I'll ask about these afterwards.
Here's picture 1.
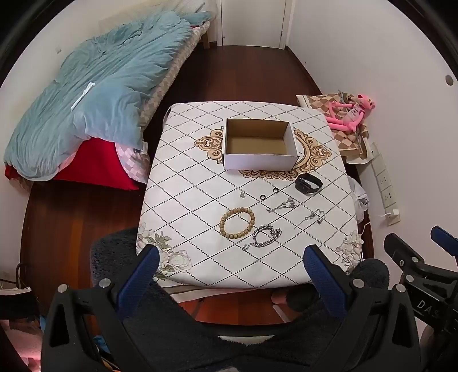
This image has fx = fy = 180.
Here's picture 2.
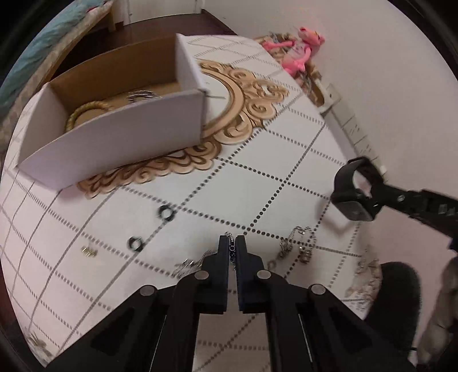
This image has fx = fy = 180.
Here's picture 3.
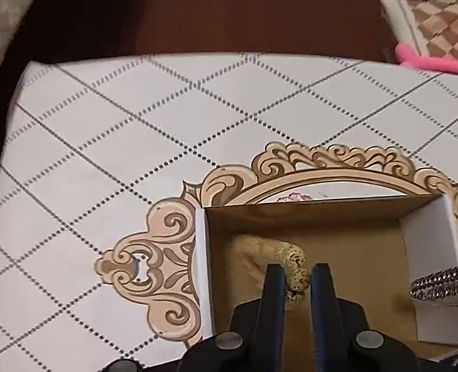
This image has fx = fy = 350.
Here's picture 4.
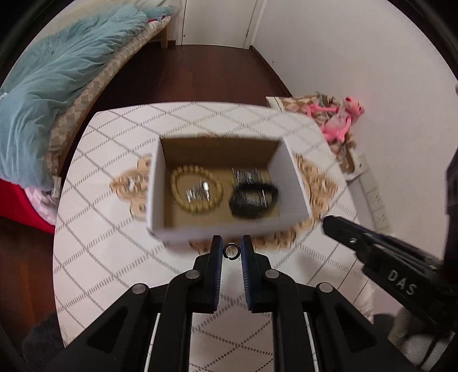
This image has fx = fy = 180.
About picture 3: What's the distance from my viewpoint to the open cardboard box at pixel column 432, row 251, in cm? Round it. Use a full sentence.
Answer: The camera sees the open cardboard box at pixel column 432, row 251 at a depth of 23 centimeters.
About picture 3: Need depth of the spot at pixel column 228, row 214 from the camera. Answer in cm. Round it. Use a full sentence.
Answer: Seen from the camera, the spot at pixel column 228, row 214 lies at a depth of 22 centimeters.
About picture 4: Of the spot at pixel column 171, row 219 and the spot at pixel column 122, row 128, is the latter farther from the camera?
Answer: Yes.
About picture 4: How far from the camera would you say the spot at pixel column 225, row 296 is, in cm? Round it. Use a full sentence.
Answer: As far as I can tell, the spot at pixel column 225, row 296 is 20 centimeters from the camera.
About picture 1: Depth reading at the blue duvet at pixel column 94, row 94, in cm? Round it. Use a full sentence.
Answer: The image puts the blue duvet at pixel column 94, row 94 at a depth of 37 centimeters.
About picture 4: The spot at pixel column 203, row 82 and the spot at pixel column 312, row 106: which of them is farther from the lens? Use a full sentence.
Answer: Comparing how far the spot at pixel column 203, row 82 and the spot at pixel column 312, row 106 are from the camera, the farther is the spot at pixel column 203, row 82.
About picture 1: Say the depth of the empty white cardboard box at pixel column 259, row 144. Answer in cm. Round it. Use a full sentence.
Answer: The empty white cardboard box at pixel column 259, row 144 lies at roughly 48 centimeters from the camera.
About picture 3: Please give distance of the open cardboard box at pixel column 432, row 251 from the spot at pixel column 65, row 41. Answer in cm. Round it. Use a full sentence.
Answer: The direct distance between the open cardboard box at pixel column 432, row 251 and the spot at pixel column 65, row 41 works out to 104 centimeters.
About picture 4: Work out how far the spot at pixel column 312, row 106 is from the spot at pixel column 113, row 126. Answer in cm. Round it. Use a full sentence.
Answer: The spot at pixel column 113, row 126 lies at a distance from the spot at pixel column 312, row 106 of about 86 centimeters.
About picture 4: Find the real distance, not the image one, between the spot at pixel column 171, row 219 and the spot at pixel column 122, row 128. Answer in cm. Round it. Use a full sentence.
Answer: As the crow flies, the spot at pixel column 171, row 219 to the spot at pixel column 122, row 128 is 22 centimeters.
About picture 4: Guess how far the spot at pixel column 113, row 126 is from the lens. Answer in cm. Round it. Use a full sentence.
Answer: The depth of the spot at pixel column 113, row 126 is 28 centimeters.
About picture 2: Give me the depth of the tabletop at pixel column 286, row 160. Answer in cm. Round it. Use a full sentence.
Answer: The tabletop at pixel column 286, row 160 sits 18 centimeters from the camera.
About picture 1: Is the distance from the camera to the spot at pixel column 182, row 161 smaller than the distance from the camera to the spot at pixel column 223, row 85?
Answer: Yes.
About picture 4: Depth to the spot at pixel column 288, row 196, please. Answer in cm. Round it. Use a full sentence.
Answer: The distance from the camera to the spot at pixel column 288, row 196 is 24 centimeters.
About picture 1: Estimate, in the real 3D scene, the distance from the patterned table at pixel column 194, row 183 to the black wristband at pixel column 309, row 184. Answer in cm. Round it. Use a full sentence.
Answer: The black wristband at pixel column 309, row 184 lies at a distance from the patterned table at pixel column 194, row 183 of about 28 centimeters.
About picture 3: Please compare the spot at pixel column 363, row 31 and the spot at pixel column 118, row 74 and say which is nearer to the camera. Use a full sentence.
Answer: The nearer to the camera, of the spot at pixel column 363, row 31 and the spot at pixel column 118, row 74, is the spot at pixel column 118, row 74.
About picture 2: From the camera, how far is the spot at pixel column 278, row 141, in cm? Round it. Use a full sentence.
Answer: The distance between the lens and the spot at pixel column 278, row 141 is 19 centimeters.
